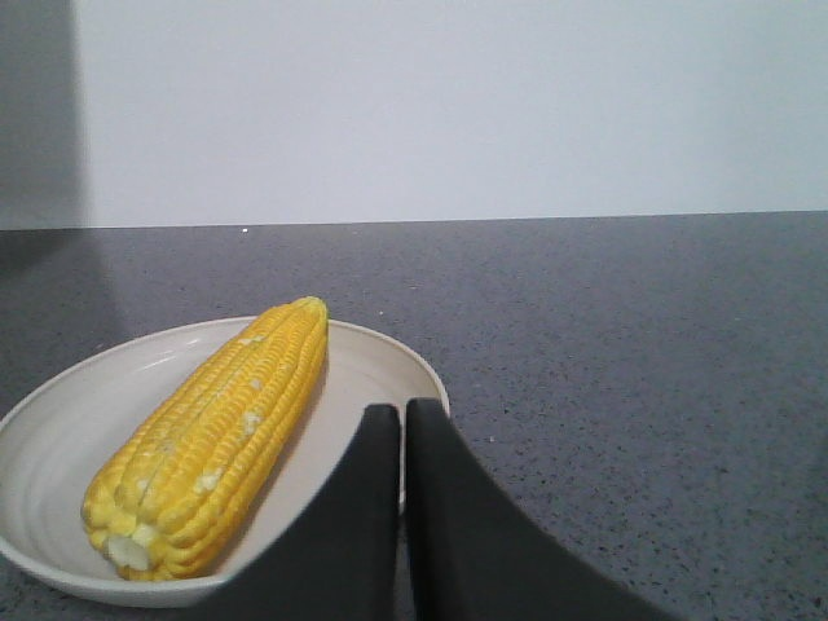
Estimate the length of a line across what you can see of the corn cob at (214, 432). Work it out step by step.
True span ≈ 5.2 cm
Opposite edges: (173, 394), (265, 478)
Span in pixels = √((265 − 173)² + (478 − 394)²) = 125 px
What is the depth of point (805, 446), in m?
0.29
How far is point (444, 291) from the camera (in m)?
0.46
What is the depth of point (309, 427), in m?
0.30
